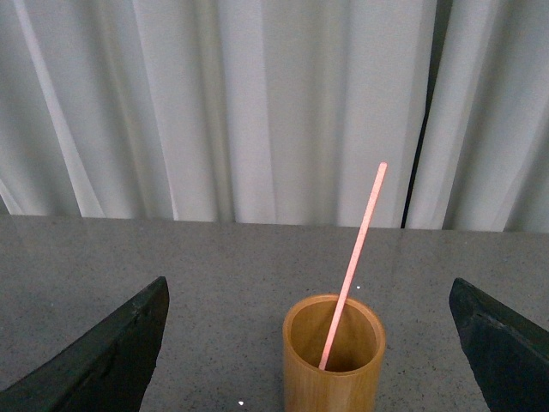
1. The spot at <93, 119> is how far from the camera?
572 millimetres
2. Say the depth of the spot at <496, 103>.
539 millimetres
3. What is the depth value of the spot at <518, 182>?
573 millimetres
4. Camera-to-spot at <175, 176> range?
616 millimetres
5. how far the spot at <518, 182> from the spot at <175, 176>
594 millimetres
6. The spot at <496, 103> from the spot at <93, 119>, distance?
661 millimetres
